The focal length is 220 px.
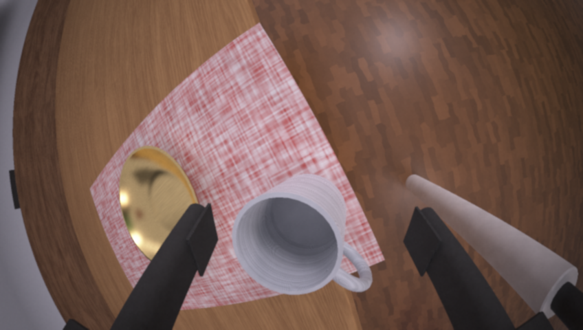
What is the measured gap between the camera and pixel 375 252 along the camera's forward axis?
18.8cm

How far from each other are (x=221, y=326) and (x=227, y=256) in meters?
0.135

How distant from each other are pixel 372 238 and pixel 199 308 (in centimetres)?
25.8

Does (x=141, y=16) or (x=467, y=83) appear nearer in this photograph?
(x=141, y=16)

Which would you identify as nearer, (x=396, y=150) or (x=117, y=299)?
(x=117, y=299)

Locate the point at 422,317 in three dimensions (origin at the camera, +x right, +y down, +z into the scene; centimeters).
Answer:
(86.1, 100.6, 104.1)

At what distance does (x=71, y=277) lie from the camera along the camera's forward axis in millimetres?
334

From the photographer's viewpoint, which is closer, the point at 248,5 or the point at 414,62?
the point at 248,5

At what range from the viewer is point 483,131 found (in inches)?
34.56

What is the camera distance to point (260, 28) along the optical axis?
0.640 ft

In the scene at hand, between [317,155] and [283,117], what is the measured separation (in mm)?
46

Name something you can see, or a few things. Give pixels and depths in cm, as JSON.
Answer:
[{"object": "mug", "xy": [298, 238], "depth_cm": 20.1}, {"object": "bowl", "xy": [153, 196], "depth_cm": 24.7}]

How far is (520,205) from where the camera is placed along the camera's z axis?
0.825m

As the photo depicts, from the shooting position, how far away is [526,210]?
0.809 metres

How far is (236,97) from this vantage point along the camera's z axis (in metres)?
0.208

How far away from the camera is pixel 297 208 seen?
0.199m

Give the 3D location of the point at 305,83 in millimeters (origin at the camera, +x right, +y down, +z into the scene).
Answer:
(74, -426, 1110)

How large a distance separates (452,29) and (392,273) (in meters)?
1.435
